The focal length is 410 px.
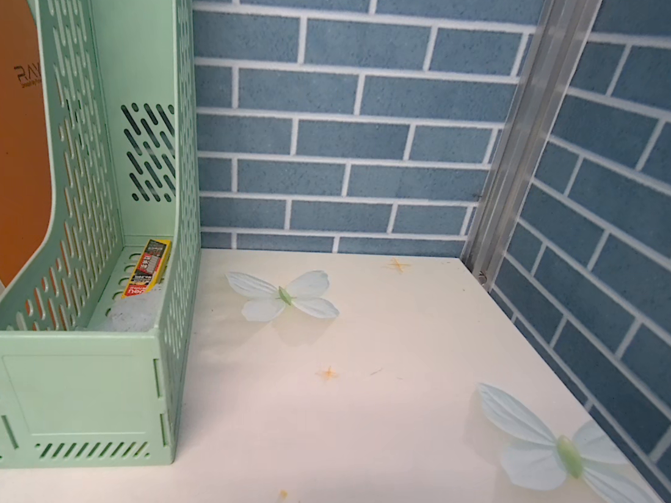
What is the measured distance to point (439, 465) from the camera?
0.855 feet

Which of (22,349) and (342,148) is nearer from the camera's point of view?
(22,349)

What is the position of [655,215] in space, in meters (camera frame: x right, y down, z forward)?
(0.233, -0.022, 0.359)

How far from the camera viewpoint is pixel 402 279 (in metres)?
0.45

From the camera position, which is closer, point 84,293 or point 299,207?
point 84,293

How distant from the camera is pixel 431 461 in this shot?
0.860 feet

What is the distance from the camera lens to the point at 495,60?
45.8 cm

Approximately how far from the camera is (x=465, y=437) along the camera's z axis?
286 mm

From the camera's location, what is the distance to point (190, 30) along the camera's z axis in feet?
1.13

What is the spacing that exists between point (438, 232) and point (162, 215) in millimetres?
321

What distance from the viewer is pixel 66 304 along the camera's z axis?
0.26 metres

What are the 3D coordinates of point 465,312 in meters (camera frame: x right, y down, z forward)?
(0.121, 0.057, 0.419)

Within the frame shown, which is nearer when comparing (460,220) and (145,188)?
(145,188)

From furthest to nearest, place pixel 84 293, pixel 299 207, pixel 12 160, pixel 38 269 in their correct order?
pixel 299 207
pixel 84 293
pixel 12 160
pixel 38 269

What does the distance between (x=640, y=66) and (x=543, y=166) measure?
10.8 centimetres

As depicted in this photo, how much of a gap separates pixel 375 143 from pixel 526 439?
29.4 cm

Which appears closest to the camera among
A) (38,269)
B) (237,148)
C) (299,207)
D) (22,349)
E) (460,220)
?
(22,349)

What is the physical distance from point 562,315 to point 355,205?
8.94 inches

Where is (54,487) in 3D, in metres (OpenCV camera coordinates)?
(-0.155, 0.122, 0.193)

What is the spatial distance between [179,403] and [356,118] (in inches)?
12.53

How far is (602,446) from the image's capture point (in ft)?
0.98

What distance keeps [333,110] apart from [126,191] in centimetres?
22.3

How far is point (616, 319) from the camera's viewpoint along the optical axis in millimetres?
382
